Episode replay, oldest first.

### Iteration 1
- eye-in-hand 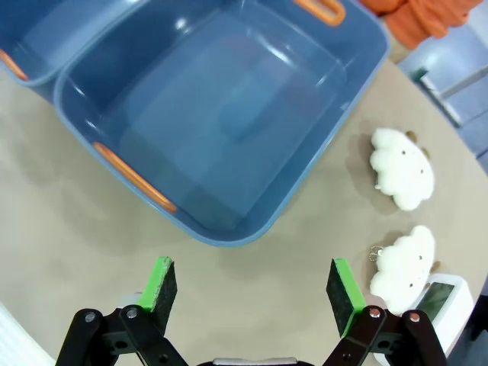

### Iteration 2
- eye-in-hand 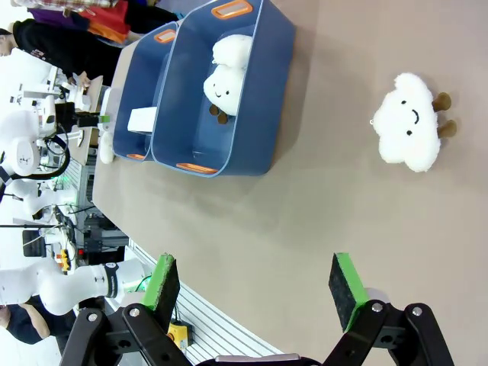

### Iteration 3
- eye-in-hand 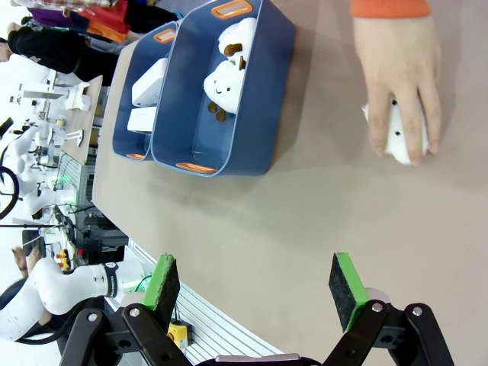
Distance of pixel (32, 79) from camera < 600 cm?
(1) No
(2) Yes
2
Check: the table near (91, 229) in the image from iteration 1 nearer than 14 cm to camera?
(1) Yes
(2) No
2
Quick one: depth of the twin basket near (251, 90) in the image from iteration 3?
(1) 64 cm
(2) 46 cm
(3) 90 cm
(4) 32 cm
4
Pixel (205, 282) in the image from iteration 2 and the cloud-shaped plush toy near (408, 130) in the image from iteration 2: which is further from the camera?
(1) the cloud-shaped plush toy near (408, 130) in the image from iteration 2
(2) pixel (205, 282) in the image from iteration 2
2
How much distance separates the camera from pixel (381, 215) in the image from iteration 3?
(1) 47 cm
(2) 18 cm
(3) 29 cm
3
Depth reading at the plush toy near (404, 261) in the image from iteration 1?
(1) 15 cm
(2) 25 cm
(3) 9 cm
2
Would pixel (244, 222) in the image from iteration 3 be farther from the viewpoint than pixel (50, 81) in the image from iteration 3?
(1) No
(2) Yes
1
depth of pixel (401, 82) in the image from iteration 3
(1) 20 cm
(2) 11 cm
1
